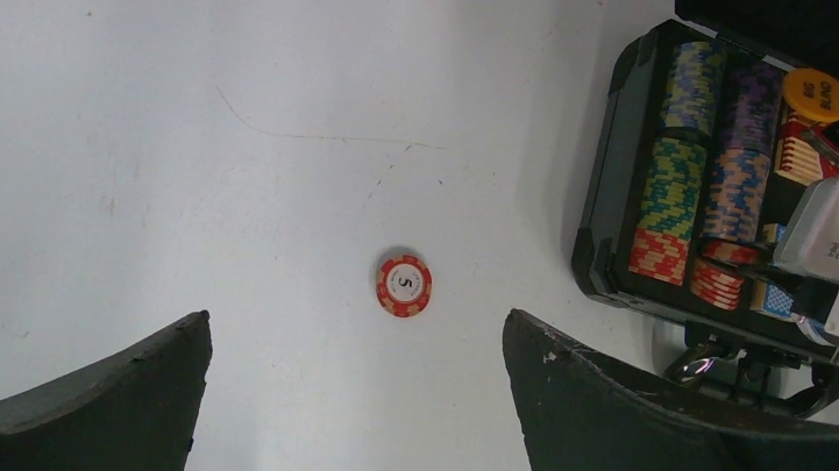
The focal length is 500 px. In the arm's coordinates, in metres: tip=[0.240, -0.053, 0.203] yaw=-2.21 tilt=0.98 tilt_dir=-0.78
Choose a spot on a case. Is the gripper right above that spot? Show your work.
Case: pixel (780, 20)
Going straight down, the gripper lands at: (299, 316)
Gap right in the image ≈ 0.344 m
Gap up in the image ≈ 0.212 m
Image right, in the arm's axes = (cos(yaw), sin(yaw)) = (cos(-2.21), sin(-2.21)) = (-0.597, -0.803)
Image up, in the arm's axes = (-sin(yaw), cos(yaw)) = (0.803, -0.597)
Move = gap right · image right + gap up · image up = 0.344 · (-0.597, -0.803) + 0.212 · (0.803, -0.597) = (-0.035, -0.403) m
New position = tip + move = (0.240, -0.053) + (-0.035, -0.403) = (0.205, -0.456) m
Length of the move = √((-0.035)² + (-0.403)²) = 0.405 m
Lined up (within 0.02 m)? 0.405 ≥ 0.02, so no
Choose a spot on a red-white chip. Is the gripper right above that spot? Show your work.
Red-white chip: pixel (403, 287)
Going straight down, the gripper lands at: (299, 316)
Gap right in the image ≈ 0.072 m
Gap up in the image ≈ 0.019 m
Image right, in the arm's axes = (cos(yaw), sin(yaw)) = (cos(-2.21), sin(-2.21)) = (-0.597, -0.803)
Image up, in the arm's axes = (-sin(yaw), cos(yaw)) = (0.803, -0.597)
Move = gap right · image right + gap up · image up = 0.072 · (-0.597, -0.803) + 0.019 · (0.803, -0.597) = (-0.028, -0.069) m
New position = tip + move = (0.240, -0.053) + (-0.028, -0.069) = (0.212, -0.122) m
Length of the move = √((-0.028)² + (-0.069)²) = 0.074 m
Lined up (within 0.02 m)? 0.074 ≥ 0.02, so no
